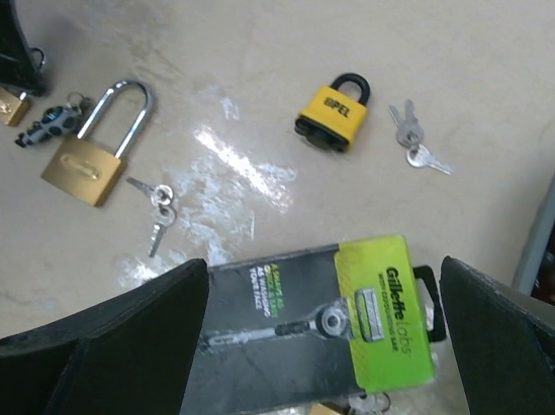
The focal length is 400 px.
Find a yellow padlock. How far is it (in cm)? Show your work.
Location: (334, 112)
Endpoints: (314, 145), (362, 77)
Span in pixels = √((362 - 314)² + (145 - 77)²) = 83 px
Physical span ≈ 7.1 cm
Distance = focal length × physical span / span in pixels = 400 × 7.1 / 83 = 34.2 cm
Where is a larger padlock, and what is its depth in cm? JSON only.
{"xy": [96, 158], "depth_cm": 32.9}
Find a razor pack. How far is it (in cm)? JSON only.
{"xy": [308, 329], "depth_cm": 25.8}
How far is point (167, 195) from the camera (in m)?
0.334
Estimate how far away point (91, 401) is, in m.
0.076
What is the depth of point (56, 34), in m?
0.370
